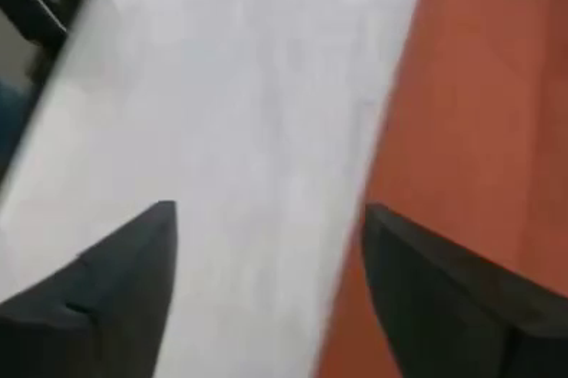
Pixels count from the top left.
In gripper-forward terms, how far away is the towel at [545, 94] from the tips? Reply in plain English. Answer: 8.8 cm ahead.
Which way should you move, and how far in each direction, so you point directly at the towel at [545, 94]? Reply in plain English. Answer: Adjust 11.9 cm to the right and 0.7 cm up.
